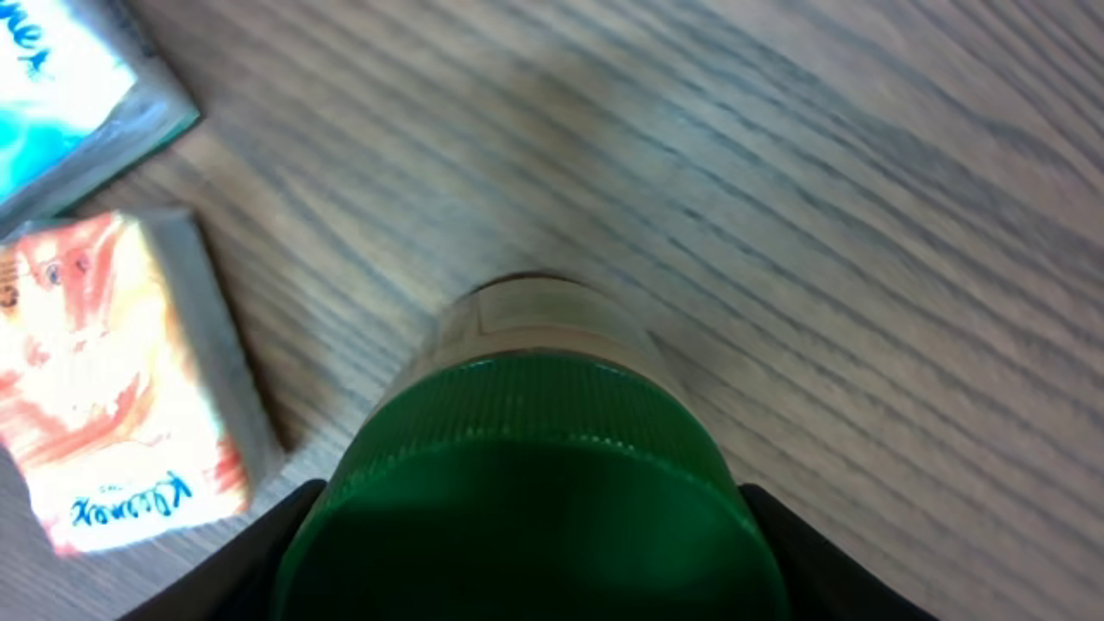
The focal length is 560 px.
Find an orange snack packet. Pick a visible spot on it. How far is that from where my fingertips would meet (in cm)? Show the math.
Where the fingertips would meet: at (545, 513), depth ≈ 9.5 cm
Orange snack packet: at (135, 432), depth ≈ 12.6 cm
Ahead = object depth − fingertip depth = 12.6 − 9.5 = 3.1 cm
Right of the fingertips ≈ -9.4 cm
Down from the fingertips ≈ -0.7 cm
Straight-line distance = √(ahead² + right² + down²) = √(3.1² + (-9.4)² + (-0.7)²) = 9.9 cm
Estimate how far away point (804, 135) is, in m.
0.135
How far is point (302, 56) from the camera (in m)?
0.133
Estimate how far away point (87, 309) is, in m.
0.122
